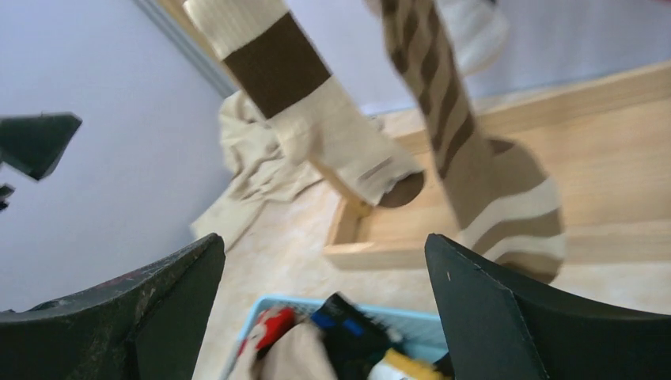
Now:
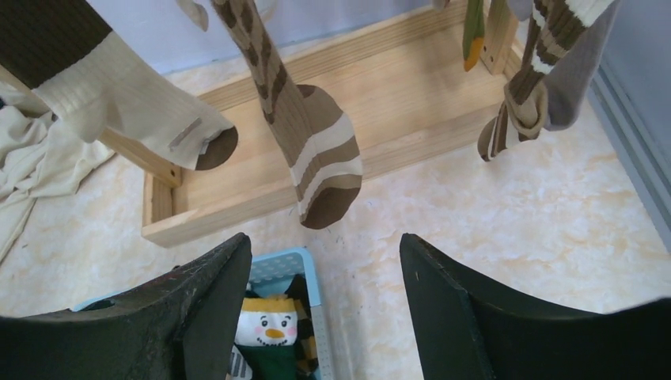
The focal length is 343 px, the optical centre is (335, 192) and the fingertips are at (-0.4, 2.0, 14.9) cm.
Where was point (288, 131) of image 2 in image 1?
[464, 189]
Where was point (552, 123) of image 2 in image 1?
out of view
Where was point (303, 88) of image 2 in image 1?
[496, 143]
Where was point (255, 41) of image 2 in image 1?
[433, 90]
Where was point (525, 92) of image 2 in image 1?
out of view
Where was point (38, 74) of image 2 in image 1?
[272, 109]
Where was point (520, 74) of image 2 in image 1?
out of view
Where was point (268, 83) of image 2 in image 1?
[445, 135]
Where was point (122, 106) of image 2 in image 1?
[326, 139]
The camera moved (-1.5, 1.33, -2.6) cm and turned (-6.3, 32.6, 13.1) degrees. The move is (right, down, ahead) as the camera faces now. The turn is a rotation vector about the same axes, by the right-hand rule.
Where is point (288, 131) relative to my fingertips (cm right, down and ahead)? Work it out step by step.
In image 1: (464, 189)
Lens distortion: small
Corrected for the turn = (464, 189) rotated by (6.3, -32.6, -13.1) degrees = (256, 145)
Parallax in x = 256 - 288 = -32 px
Pixels from centre = 256 - 335 = -79 px
Depth = (focal length × move right - pixels from centre × move ahead) / parallax = (343 × (-1.5) - (-79) × (-2.6)) / (-32) = (-514.5 - 205.4) / (-32) = -719.9 / (-32) = 22.5 cm
Right of the camera = (x - centre x) × depth / focal length = (288 - 335) × 22.5 / 343 = -3.1 cm
Down from the camera = (y - centre y) × depth / focal length = (131 - 192) × 22.5 / 343 = -4.0 cm
From the fingertips = (right, down, depth) - fingertips = (-3.1, -4.0, 22.5) - (-0.4, 2.0, 14.9) = (-2.7, -6.0, 7.6) cm
Between the fingers? no
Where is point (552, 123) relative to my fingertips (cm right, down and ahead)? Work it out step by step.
In image 1: out of view, so can't triangulate
Depth ≈ 30.1 cm
Right of the camera ≈ 19.3 cm
Down from the camera ≈ -6.1 cm
From the fingertips = (right, down, depth) - fingertips = (19.3, -6.1, 30.1) - (-0.4, 2.0, 14.9) = (19.7, -8.1, 15.2) cm
Between the fingers? no
